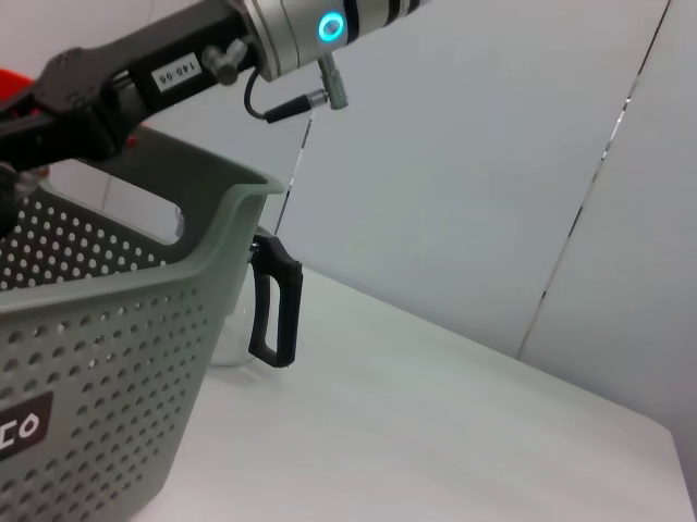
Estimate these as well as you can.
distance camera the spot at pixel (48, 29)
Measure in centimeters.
62.1 cm

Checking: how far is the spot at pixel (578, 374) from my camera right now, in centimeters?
88.7 cm

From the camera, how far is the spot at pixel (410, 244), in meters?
0.926 m

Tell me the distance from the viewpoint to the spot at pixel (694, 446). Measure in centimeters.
85.5 cm

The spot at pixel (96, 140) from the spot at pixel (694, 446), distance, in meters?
0.826 m

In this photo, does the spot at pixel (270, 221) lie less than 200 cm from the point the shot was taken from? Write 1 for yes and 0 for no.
1

